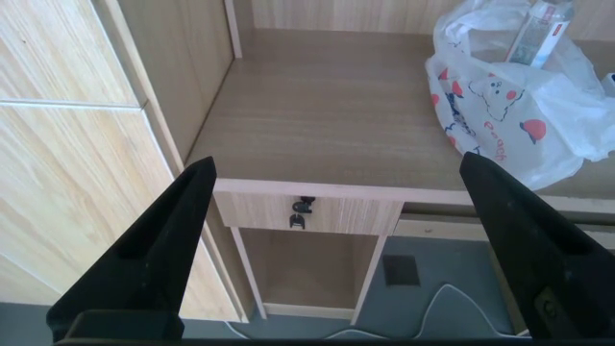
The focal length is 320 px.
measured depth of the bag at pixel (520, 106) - 36.6 cm
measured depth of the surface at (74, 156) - 41.0 cm
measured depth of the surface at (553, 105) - 34.0 cm
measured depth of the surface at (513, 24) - 51.7 cm
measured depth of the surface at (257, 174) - 43.2 cm
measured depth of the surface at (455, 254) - 108.2 cm
